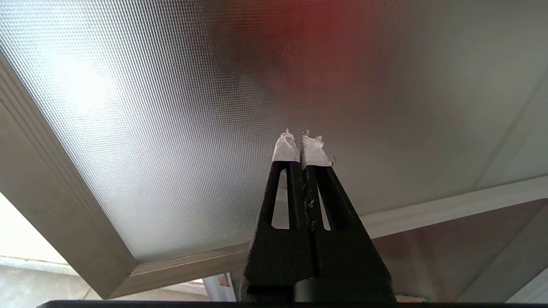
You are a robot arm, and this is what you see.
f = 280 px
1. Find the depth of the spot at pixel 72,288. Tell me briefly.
Seen from the camera, the spot at pixel 72,288 lies at a depth of 117.0 cm.
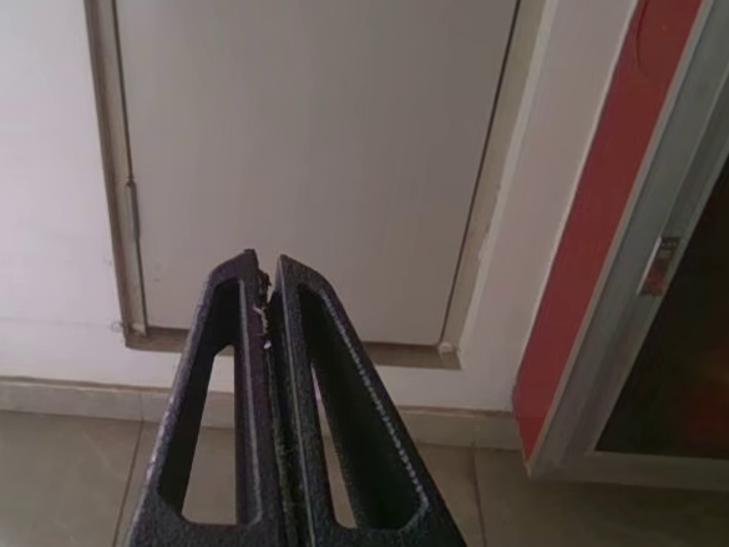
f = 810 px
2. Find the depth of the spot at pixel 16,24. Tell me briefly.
Seen from the camera, the spot at pixel 16,24 lies at a depth of 100.8 cm.
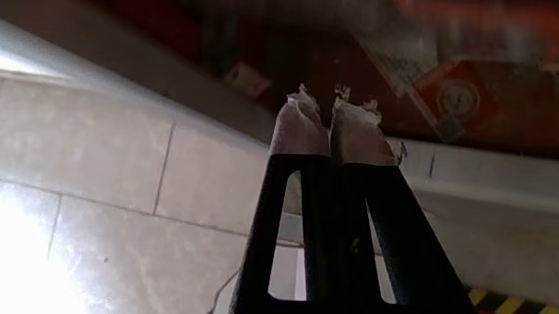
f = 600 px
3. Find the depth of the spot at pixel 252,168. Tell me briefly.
Seen from the camera, the spot at pixel 252,168 lies at a depth of 144.2 cm.
